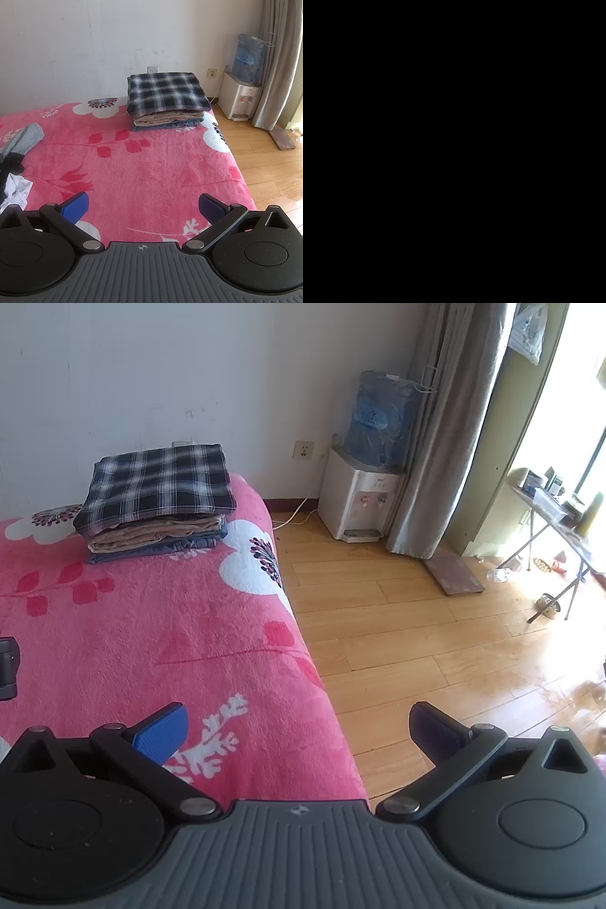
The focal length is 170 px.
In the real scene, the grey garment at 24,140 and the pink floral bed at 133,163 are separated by 38.9 cm, point to point.
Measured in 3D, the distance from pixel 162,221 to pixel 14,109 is 190.1 cm.
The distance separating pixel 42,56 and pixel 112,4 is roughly 71.0 cm.
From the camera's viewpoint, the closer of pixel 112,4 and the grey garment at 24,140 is the grey garment at 24,140.
